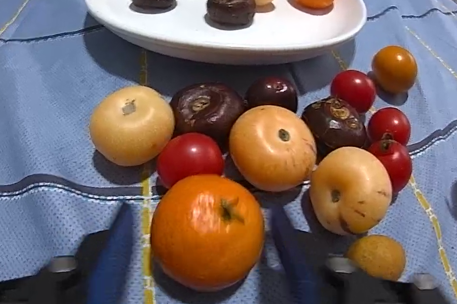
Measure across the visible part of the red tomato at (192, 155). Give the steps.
Actual size ≈ 3.0 cm
Opposite edges: (157, 165), (220, 149)
Size in pixels = √((220 − 157)² + (165 − 149)²) = 65 px
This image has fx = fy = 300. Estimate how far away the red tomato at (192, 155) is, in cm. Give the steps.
Depth = focal length × actual size ÷ size in pixels = 300 × 3.0 ÷ 65 = 13.8 cm
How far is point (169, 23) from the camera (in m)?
0.233
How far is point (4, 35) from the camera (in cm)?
24.6
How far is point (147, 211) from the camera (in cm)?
14.0
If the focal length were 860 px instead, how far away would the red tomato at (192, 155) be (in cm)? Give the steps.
Depth = focal length × actual size ÷ size in pixels = 860 × 3.0 ÷ 65 = 39.7 cm
